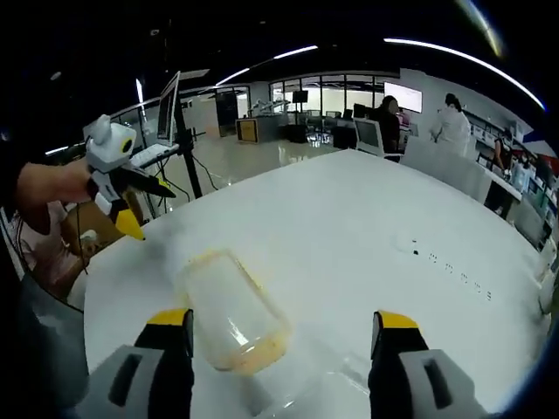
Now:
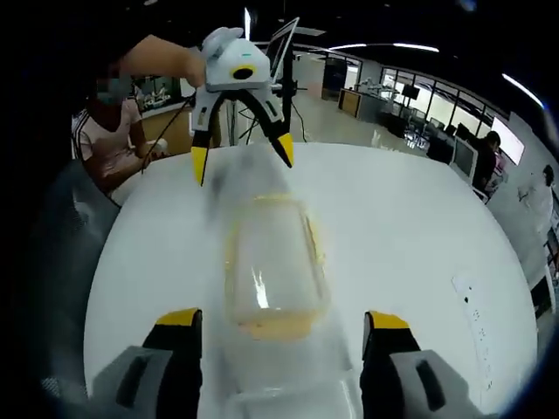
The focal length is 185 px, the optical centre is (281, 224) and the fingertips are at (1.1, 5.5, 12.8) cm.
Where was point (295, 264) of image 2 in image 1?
[244, 300]
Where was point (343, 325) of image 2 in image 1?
[312, 329]
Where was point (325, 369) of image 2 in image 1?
[317, 367]
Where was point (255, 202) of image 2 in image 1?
[190, 265]
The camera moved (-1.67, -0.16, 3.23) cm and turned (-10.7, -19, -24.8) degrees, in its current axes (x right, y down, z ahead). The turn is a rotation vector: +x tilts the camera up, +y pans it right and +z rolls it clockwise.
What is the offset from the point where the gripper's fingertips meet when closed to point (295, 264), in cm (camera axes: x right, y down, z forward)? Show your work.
In image 1: (244, 300)
Lens distortion: too large to triangulate
Depth ≈ 21.9 cm
Right of the camera = (x - centre x) · depth / focal length = (295 - 281) · 21.9 / 185 = 1.7 cm
Down from the camera = (y - centre y) · depth / focal length = (264 - 224) · 21.9 / 185 = 4.7 cm
From the fingertips = (right, down, depth) - fingertips = (1.7, 4.7, 21.9) - (1.1, 5.5, 12.8) = (0.6, -0.8, 9.1) cm
Is that point where the fingertips would close? no
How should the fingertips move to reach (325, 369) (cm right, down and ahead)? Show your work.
In image 1: (317, 367)
Lens distortion: too large to triangulate
Depth ≈ 13.4 cm
Right of the camera ≈ 4.3 cm
Down from the camera ≈ 14.1 cm
From the fingertips = (right, down, depth) - fingertips = (4.3, 14.1, 13.4) - (1.1, 5.5, 12.8) = (3.2, 8.6, 0.6) cm
Is that point where the fingertips would close? no
